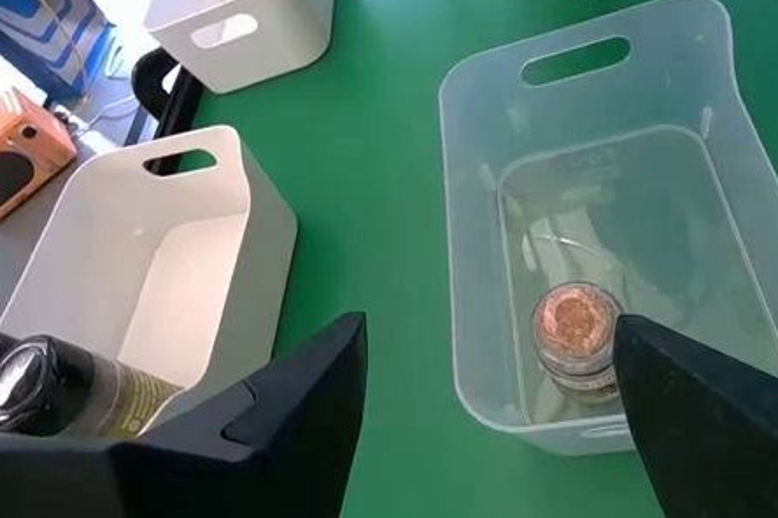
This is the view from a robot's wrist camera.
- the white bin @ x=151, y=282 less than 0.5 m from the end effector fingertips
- yes
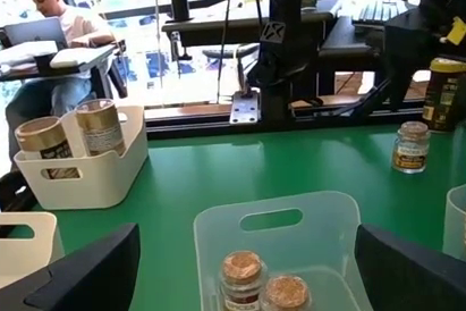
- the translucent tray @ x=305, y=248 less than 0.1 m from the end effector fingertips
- no
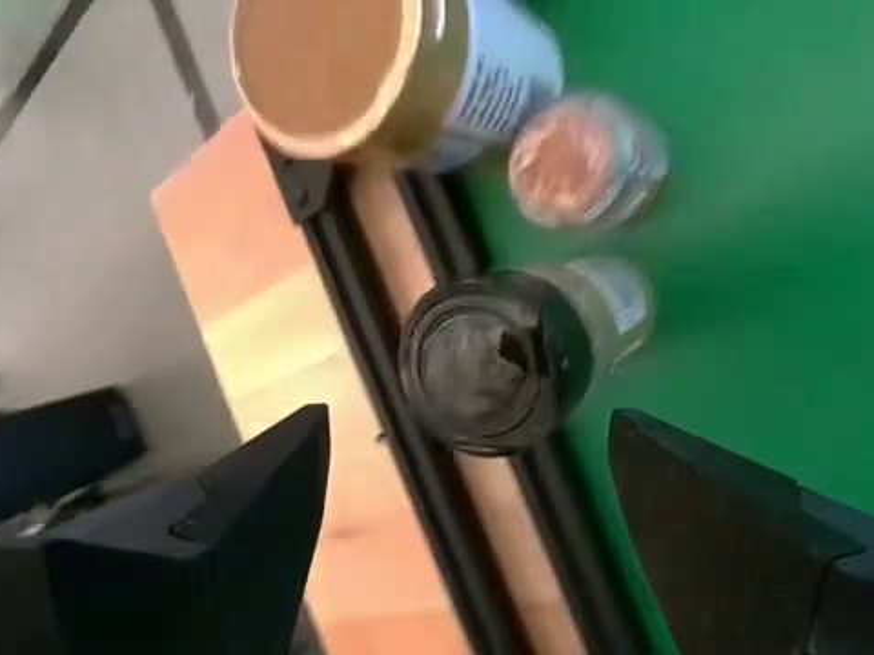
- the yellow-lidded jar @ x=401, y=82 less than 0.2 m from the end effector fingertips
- yes
